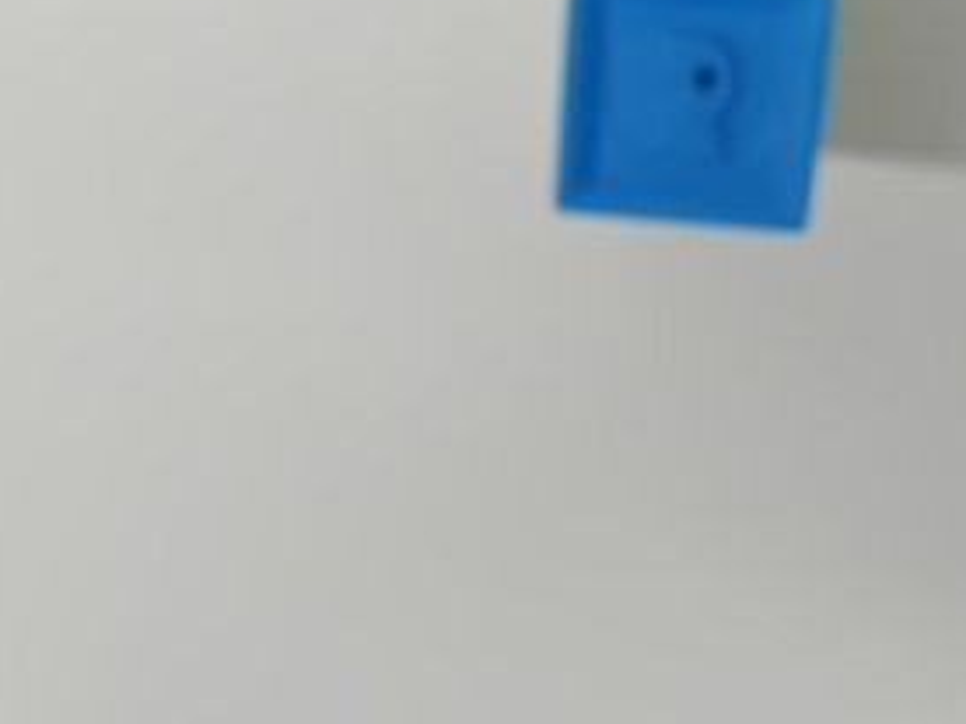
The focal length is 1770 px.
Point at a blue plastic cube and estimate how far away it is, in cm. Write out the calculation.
Location: (694, 36)
Endpoints: (568, 68), (825, 93)
Span in pixels = √((825 - 568)² + (93 - 68)²) = 258 px
Physical span ≈ 5.2 cm
Depth = focal length × physical span / span in pixels = 1770 × 5.2 / 258 = 35.7 cm
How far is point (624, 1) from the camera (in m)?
0.355
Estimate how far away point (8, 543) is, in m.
0.494
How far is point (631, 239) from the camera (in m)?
0.470
